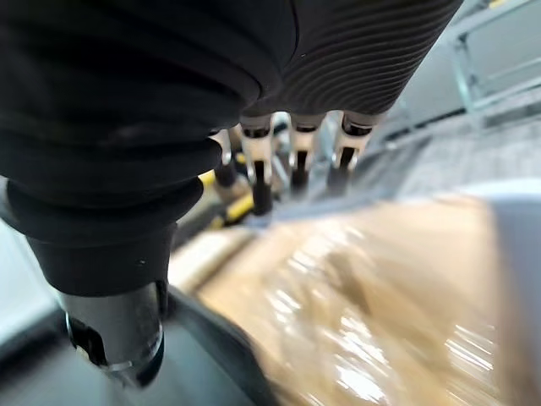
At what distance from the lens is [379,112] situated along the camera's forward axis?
0.320 ft

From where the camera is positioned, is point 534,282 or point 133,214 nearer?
point 133,214

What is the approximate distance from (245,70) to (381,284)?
0.419ft

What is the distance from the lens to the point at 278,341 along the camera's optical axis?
138 mm

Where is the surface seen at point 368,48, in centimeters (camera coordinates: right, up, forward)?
(2.6, 4.2, 6.4)

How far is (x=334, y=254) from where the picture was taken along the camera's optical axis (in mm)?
159

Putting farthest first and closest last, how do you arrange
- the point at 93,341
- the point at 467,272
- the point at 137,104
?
1. the point at 467,272
2. the point at 93,341
3. the point at 137,104

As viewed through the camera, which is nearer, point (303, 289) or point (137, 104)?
point (137, 104)

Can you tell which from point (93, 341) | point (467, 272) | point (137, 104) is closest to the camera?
point (137, 104)

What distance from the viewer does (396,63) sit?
7.1 cm

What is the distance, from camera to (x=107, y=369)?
9.3cm

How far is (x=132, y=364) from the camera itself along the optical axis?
0.092 m

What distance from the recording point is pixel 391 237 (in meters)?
0.153

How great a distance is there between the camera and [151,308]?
82mm

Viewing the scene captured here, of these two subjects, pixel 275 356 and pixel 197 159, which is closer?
pixel 197 159

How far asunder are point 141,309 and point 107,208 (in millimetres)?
38

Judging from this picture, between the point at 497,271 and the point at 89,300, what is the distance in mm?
165

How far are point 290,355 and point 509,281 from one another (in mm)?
107

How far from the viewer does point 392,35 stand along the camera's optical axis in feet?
0.199

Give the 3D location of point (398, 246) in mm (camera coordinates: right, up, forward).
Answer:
(78, -19, 148)

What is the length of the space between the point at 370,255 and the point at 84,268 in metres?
0.138

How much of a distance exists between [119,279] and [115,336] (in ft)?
0.087

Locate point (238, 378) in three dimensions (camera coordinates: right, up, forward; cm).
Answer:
(-1.6, -10.4, 16.2)
